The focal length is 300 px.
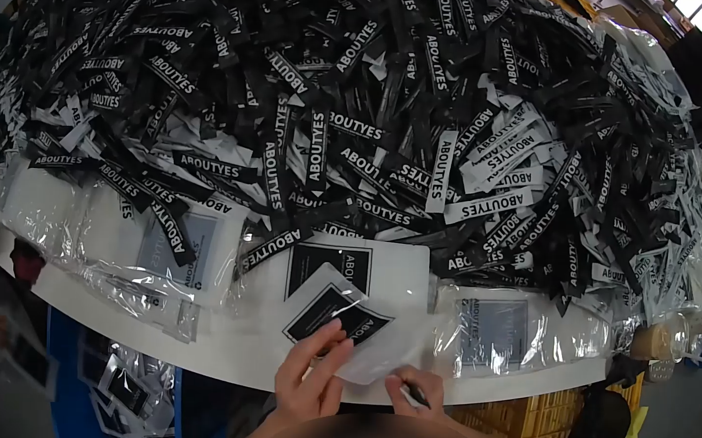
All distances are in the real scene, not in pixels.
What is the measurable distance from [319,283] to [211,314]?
148mm

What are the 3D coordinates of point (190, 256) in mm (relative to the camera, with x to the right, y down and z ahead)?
(-186, 43, 313)

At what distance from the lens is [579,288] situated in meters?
0.314

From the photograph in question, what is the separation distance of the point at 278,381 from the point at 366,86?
1.172ft

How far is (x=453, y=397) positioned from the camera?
1.137 feet

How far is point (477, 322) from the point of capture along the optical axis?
341mm

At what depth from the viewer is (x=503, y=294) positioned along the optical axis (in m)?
0.352

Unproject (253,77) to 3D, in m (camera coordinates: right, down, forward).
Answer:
(-0.119, -0.166, 0.318)

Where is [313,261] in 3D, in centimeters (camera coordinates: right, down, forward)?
(-4.7, 5.4, 37.7)

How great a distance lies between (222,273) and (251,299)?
0.058m

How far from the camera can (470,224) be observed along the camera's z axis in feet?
1.208

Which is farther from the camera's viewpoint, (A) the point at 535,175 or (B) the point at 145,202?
(A) the point at 535,175

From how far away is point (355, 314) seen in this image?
0.334m

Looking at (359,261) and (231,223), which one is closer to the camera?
(231,223)

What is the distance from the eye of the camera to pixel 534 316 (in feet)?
1.104

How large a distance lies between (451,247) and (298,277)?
194 millimetres

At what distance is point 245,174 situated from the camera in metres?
0.351

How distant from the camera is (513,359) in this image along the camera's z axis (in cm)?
31.8

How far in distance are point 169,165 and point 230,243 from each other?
136 millimetres

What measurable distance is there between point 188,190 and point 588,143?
52.6 cm
